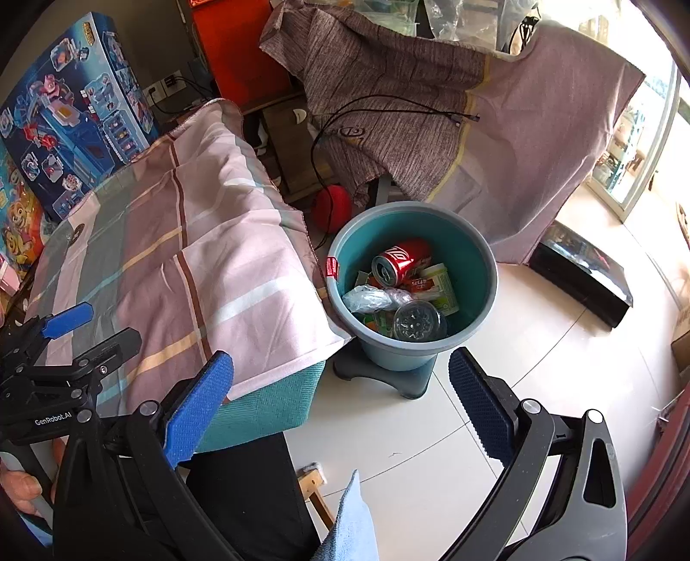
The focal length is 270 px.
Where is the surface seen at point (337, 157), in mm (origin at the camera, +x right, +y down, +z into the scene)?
(-7, -242, 495)

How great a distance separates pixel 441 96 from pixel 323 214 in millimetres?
528

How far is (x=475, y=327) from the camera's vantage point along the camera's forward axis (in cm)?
28.1

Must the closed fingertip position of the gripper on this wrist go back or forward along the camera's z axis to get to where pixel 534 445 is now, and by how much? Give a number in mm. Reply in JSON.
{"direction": "back", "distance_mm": 83}

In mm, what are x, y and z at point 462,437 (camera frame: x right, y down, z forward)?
(316, 416, 549)

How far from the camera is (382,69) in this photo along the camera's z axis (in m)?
0.48

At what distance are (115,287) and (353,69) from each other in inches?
25.64

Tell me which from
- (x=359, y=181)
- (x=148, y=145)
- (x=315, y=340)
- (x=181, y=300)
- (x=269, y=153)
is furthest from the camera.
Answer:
(x=269, y=153)

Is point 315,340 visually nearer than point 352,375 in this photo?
Yes

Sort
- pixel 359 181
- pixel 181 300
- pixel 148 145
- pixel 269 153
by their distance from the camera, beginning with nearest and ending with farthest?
pixel 181 300
pixel 359 181
pixel 148 145
pixel 269 153

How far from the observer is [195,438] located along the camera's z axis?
6.9 centimetres

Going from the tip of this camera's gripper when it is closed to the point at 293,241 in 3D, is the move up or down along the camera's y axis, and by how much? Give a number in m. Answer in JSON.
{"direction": "up", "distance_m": 0.084}

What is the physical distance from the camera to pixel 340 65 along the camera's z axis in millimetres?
449

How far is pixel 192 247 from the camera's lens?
0.989 feet

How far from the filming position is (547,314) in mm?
683

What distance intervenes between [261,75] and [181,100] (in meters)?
0.45

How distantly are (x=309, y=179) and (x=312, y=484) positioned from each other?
2.871 ft

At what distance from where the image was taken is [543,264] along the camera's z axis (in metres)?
0.75

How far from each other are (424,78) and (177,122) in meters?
0.78

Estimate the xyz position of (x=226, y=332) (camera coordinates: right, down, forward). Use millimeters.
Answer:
(-116, 55, 246)

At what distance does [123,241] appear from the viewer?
1.232ft

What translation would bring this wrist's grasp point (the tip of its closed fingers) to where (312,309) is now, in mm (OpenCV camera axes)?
(-31, -4, 143)

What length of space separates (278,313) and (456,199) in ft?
1.37

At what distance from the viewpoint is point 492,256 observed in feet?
1.07

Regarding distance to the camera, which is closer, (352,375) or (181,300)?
(181,300)

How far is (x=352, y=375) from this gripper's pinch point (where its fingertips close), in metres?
0.55
